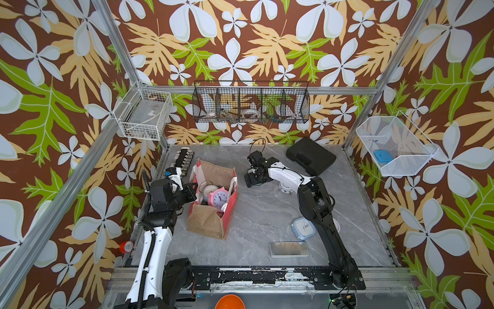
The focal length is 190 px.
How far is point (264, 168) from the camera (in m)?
0.772
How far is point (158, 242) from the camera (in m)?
0.493
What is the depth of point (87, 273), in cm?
64.5
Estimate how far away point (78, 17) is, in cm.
61.4
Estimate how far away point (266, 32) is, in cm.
76.4
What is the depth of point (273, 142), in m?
1.248
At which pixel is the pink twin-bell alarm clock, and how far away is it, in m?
(216, 199), 0.846 m
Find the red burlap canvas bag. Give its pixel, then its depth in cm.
(203, 219), 76.0 cm
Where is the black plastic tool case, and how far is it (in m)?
(319, 156), 1.117 m
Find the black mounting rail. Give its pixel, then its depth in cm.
(215, 278), 76.4 cm
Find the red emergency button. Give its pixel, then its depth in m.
(123, 247), 0.820 m
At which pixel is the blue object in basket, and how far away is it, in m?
(382, 156), 0.818 m
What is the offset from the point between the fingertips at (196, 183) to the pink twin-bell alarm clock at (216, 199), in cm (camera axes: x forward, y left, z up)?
5.3, -7.3, -7.4
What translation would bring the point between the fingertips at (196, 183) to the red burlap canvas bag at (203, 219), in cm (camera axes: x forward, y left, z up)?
-3.4, -3.4, -13.8
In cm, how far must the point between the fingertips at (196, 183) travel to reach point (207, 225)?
17.6
